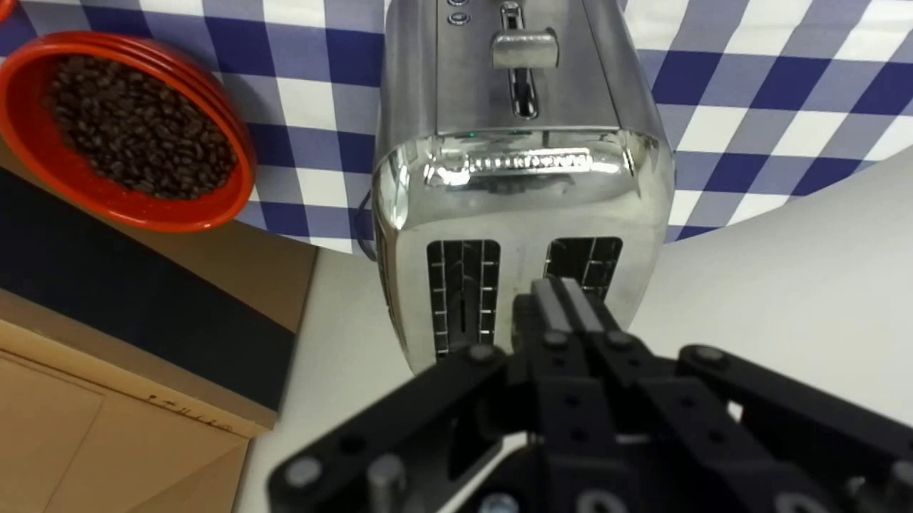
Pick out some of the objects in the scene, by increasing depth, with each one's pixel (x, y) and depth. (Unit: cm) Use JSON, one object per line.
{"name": "silver toaster", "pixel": [518, 142], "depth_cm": 22.9}
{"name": "red bowl", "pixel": [28, 129], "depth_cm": 35.9}
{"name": "blue checkered cloth", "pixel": [764, 105], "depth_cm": 39.9}
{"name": "brown cardboard box", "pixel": [68, 444], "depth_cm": 65.5}

